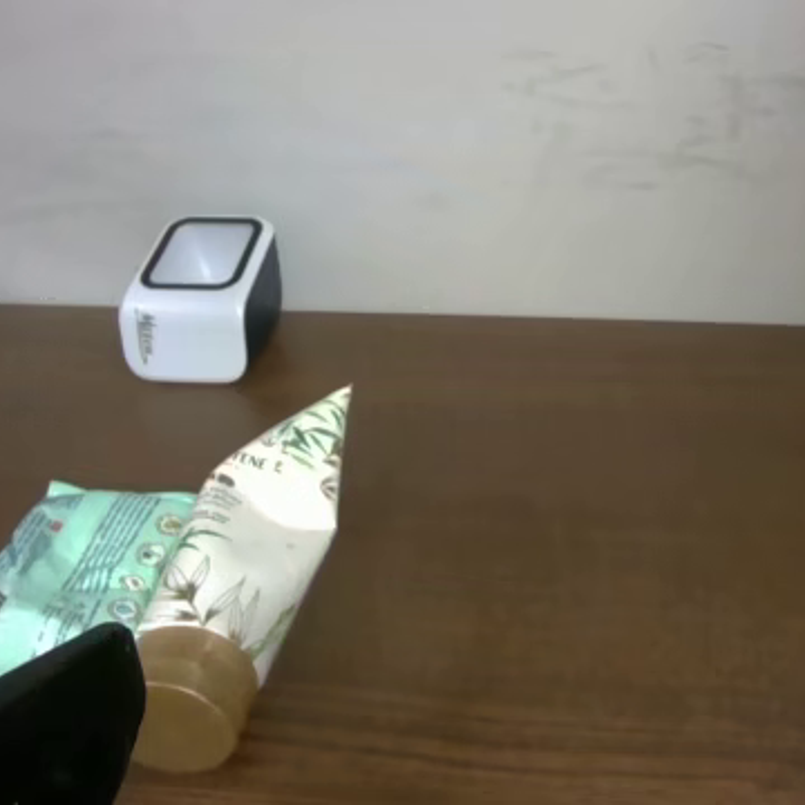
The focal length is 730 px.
The separation between the fingertips and the teal-and-white packet measures 27.1 centimetres.
